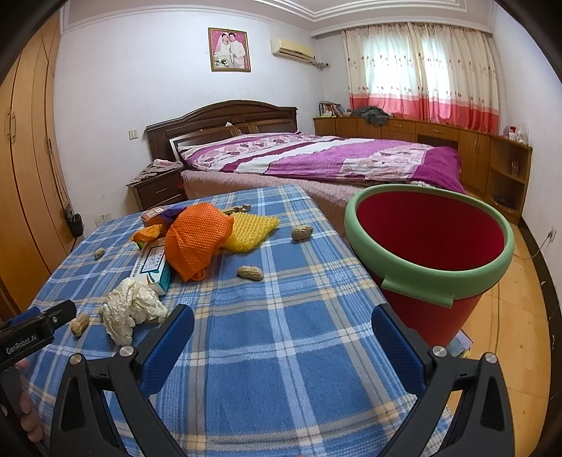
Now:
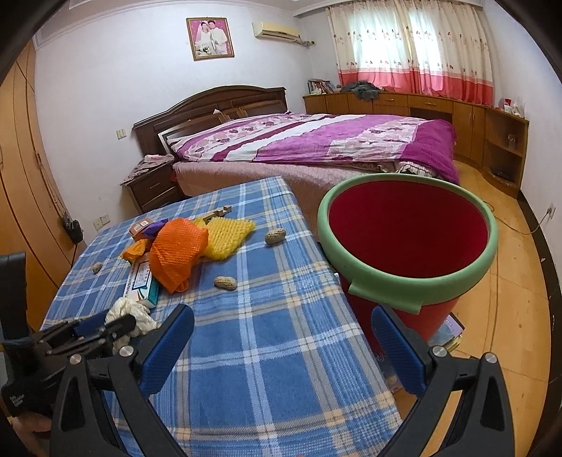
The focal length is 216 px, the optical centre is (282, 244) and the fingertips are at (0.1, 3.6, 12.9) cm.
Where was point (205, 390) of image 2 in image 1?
[227, 389]
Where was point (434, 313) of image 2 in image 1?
[456, 315]
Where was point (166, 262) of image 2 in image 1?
[186, 244]
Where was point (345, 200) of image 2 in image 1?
[369, 205]
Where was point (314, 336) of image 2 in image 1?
[355, 327]
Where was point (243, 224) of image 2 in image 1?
[267, 220]
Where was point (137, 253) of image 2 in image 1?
[151, 235]
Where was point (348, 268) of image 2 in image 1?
[381, 263]
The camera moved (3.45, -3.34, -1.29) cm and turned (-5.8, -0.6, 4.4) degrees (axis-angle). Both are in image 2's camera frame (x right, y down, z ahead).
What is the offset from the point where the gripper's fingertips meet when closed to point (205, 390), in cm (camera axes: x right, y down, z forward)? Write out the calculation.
Match in image 1: (227, 389)
Lens distortion: too large to triangulate
Depth ~ 13.8 cm
Right of the camera ~ -6.3 cm
Down from the camera ~ 11.9 cm
Offset = (right, down, depth) - fingertips = (-6.3, 11.9, 13.8) - (0.1, 3.6, 12.9) = (-6.4, 8.3, 0.9) cm
If I closed now, would that point be between the fingertips? no
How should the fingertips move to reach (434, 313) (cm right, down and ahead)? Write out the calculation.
Match in image 1: (456, 315)
Lens distortion: large, but it has little effect on this depth
Corrected for the turn = (456, 315) rotated by (5.8, 0.6, -4.4) degrees = (459, 279)
Parallax in y = 279 - 313 = -34 px
Pixels from centre = 279 - 244 = 35 px
Depth = (focal length * move down - pixels from centre * move ahead) / parallax = (216 * (-3.34) - 35 * (-1.29)) / (-34) = (-721.44 - (-45.15)) / (-34) = -676.29 / (-34) = 19.9 cm
Right of the camera ~ 18.0 cm
Down from the camera ~ 8.2 cm
Offset = (right, down, depth) - fingertips = (18.0, 8.2, 19.9) - (0.1, 3.6, 12.9) = (17.9, 4.6, 7.0) cm
If I closed now, would that point be between the fingertips? no
